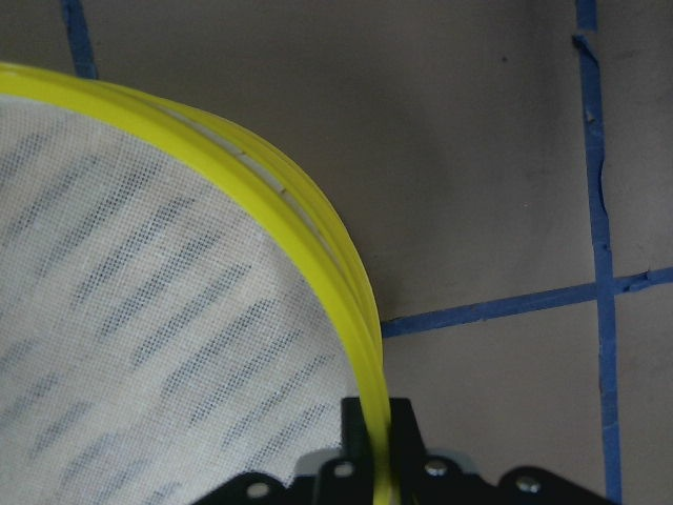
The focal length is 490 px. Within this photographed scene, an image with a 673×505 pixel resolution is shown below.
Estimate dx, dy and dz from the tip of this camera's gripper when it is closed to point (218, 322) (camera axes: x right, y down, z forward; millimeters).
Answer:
(-54, -33, 12)

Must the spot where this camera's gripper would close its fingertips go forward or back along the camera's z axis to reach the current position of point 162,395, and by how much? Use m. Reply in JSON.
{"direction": "forward", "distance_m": 0.019}

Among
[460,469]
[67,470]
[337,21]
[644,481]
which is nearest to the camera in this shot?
[460,469]

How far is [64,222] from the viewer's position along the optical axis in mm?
162

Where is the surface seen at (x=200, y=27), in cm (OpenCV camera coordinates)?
(-6.5, -10.5, 22.9)

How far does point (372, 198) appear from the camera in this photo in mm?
250

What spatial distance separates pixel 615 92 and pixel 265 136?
0.586 ft

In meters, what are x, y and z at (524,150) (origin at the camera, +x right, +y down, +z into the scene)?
(0.095, -0.052, 0.251)

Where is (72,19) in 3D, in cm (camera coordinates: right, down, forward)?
(-12.3, -10.8, 22.5)

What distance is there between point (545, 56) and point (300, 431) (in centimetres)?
21.0

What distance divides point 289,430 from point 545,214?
17.2 cm

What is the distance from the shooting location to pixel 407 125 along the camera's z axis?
24.4 centimetres

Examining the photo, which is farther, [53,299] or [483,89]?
[483,89]

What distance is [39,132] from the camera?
152 mm

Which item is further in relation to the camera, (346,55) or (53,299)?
(346,55)

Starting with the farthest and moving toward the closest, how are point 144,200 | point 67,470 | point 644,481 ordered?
point 644,481
point 67,470
point 144,200

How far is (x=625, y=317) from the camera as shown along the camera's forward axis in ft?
0.894

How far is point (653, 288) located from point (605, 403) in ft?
0.234

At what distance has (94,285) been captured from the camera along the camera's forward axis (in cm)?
16.9

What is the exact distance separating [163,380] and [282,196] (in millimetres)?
91

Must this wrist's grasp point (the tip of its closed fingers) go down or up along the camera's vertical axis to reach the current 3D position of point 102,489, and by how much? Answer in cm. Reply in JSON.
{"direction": "down", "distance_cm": 3.2}

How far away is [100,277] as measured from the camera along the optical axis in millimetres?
168

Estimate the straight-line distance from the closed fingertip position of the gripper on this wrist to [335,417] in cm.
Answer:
1.8

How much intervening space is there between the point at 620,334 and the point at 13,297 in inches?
11.54

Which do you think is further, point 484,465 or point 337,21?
point 484,465

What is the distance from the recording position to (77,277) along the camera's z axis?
168mm

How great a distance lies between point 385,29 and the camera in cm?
23.5
